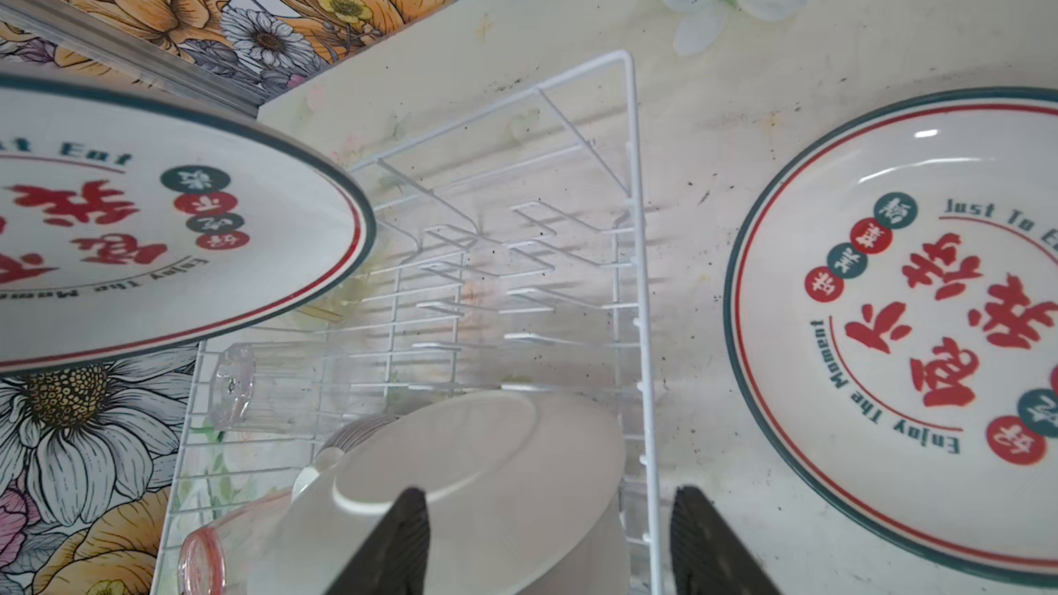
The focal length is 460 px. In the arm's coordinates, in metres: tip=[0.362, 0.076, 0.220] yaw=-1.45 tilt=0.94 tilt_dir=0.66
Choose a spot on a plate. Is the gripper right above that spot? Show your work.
Plate: at (978, 265)
Going straight down, the gripper lands at: (759, 441)
Offset right in the picture: about 0.108 m
Offset up in the picture: about 0.077 m
Picture right, in the arm's axes = (cos(yaw), sin(yaw)) = (cos(-1.45), sin(-1.45)) = (0.121, -0.993)
Picture up, in the arm's axes = (-sin(yaw), cos(yaw)) = (0.993, 0.121)
Move = offset right * picture right + offset up * picture up = 0.108 * (0.121, -0.993) + 0.077 * (0.993, 0.121) = (0.090, -0.098) m
New position = tip + move = (0.362, 0.076) + (0.090, -0.098) = (0.452, -0.022) m
Length of the move = sqrt(0.090^2 + (-0.098)^2) = 0.133 m
Lined up (within 0.02 m)? 0.133 >= 0.02, so no
